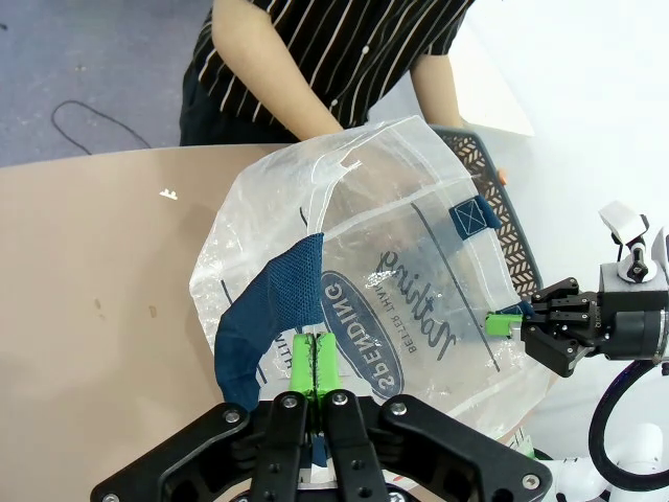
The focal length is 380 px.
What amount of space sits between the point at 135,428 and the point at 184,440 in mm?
290

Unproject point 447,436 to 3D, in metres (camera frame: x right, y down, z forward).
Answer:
(0.028, 0.044, 0.091)

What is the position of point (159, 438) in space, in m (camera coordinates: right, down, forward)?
(-0.180, 0.165, 0.316)

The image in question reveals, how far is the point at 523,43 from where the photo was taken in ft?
3.888

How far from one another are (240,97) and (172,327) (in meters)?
0.353

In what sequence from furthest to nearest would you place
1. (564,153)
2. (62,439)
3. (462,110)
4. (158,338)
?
(564,153), (462,110), (158,338), (62,439)

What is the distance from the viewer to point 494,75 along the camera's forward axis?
1221 mm

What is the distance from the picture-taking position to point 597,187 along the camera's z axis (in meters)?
1.081

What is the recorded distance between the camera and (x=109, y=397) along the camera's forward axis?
0.302 meters

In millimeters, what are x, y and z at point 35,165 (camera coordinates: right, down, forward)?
(-345, -117, 313)

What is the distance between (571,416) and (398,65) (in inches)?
53.89

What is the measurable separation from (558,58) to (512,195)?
0.580 metres

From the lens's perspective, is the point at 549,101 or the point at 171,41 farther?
the point at 171,41

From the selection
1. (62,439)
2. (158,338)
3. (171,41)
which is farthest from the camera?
(171,41)

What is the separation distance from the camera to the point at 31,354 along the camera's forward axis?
268 mm

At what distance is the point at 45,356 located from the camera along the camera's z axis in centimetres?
27.6

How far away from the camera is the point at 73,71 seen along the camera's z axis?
120.5 cm

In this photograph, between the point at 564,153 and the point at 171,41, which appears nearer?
the point at 564,153

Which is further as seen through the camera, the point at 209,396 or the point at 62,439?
the point at 209,396

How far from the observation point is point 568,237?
1188mm

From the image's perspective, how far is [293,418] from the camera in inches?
3.88

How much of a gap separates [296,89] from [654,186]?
1181 millimetres

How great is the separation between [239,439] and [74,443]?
0.301 m
